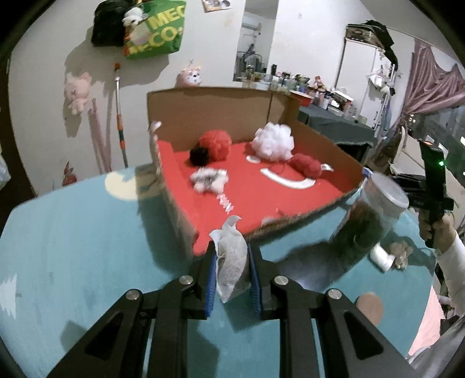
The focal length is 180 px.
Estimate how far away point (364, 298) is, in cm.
15.7
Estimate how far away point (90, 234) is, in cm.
18.5
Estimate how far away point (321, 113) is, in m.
0.921
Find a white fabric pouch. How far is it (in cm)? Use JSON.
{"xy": [232, 262], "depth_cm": 10.7}
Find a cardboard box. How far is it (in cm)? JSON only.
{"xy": [215, 113], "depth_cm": 33.9}
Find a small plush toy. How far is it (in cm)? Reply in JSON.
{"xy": [208, 179], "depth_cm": 27.7}
